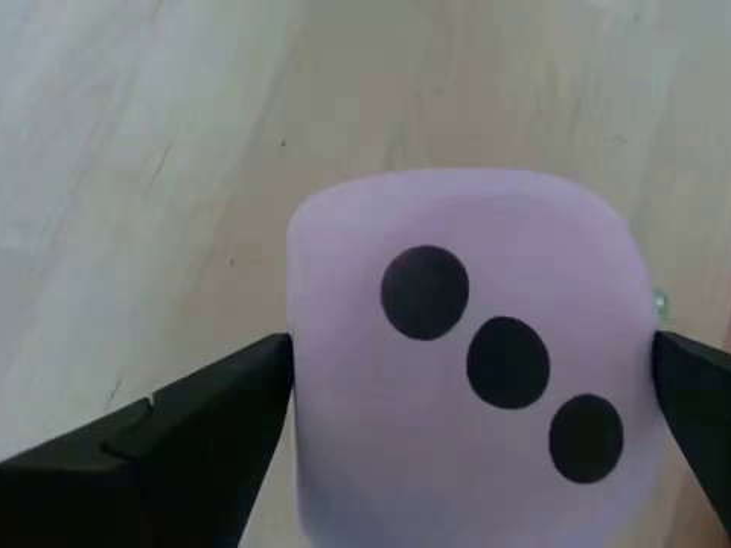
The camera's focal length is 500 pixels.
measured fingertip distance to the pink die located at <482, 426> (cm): 1.6
